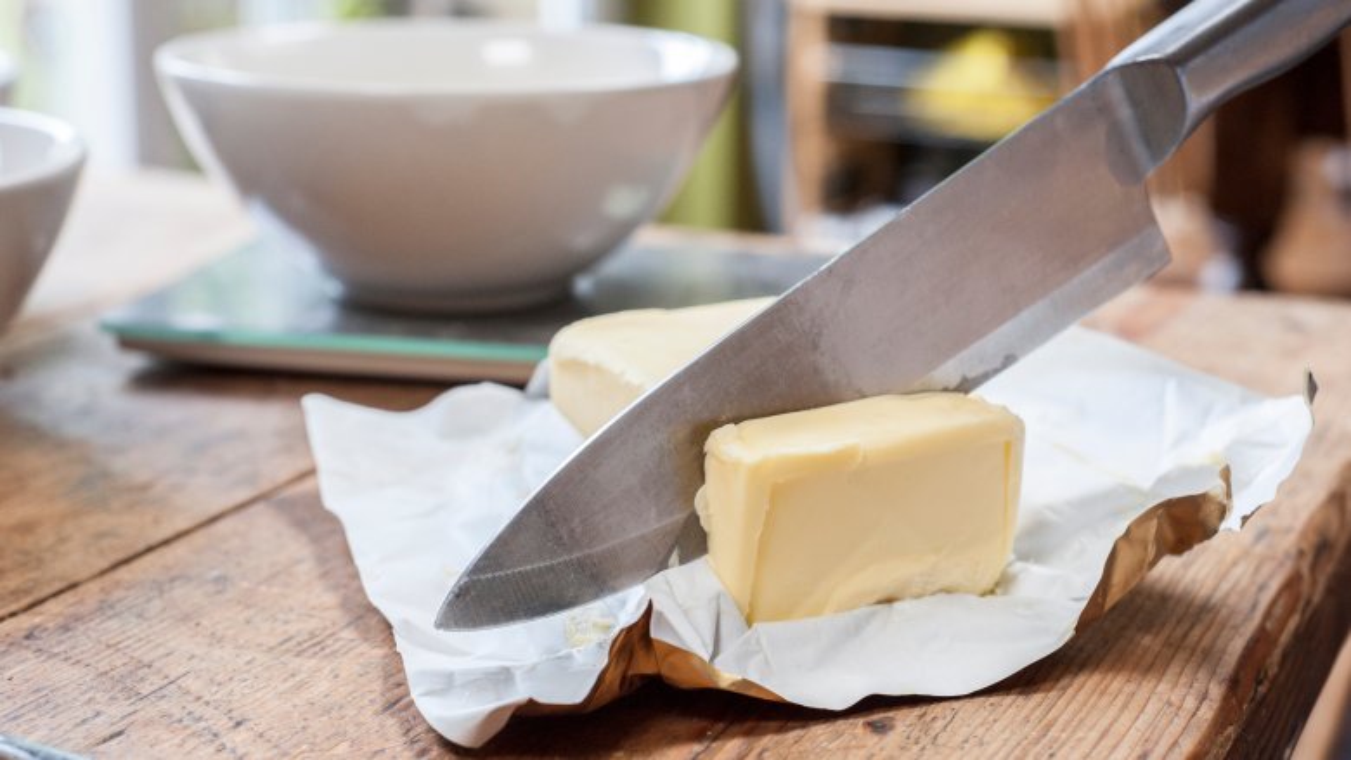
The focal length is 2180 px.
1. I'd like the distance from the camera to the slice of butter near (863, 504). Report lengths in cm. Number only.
46.6
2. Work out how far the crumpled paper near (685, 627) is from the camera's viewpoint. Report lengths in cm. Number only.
45.5
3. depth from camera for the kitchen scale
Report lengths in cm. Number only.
61.0
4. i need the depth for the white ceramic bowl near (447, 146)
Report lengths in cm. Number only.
59.5
